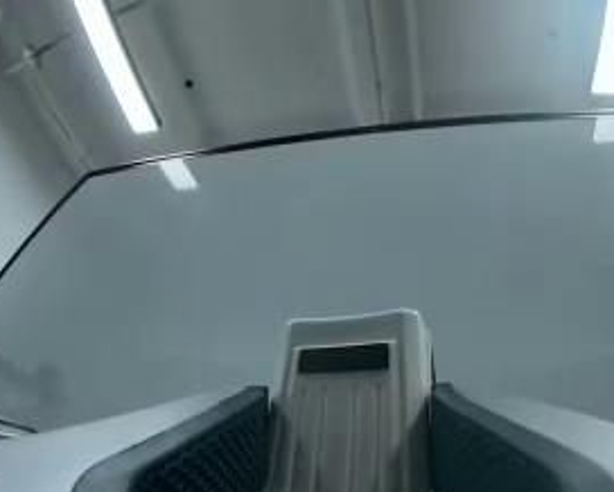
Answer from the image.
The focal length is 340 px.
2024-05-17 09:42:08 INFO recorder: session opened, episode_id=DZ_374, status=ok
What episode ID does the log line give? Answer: The log line gives the episode ID as DZ_374.
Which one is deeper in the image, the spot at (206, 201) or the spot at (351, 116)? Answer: The spot at (351, 116)
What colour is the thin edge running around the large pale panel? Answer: Black
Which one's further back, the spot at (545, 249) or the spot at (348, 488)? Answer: The spot at (545, 249)
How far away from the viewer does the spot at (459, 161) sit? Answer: Approx. 14.6 inches
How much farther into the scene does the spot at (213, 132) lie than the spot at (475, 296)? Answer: Approx. 92.5 inches
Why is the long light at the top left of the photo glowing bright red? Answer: It isn't red; the light at the top left is glowing white.
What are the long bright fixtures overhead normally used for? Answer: Lighting up a room
